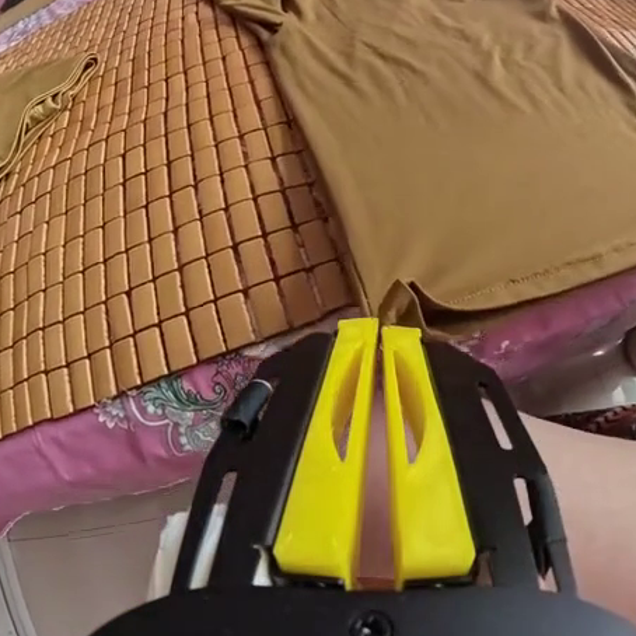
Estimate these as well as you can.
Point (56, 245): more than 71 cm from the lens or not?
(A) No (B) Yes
(A) No
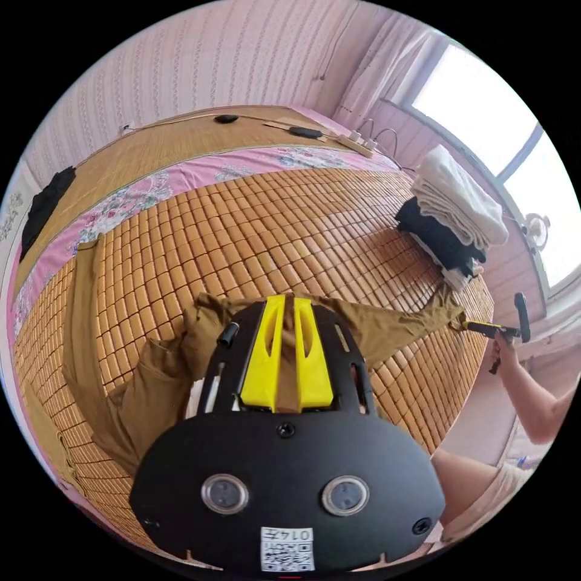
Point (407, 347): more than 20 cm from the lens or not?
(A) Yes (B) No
(A) Yes
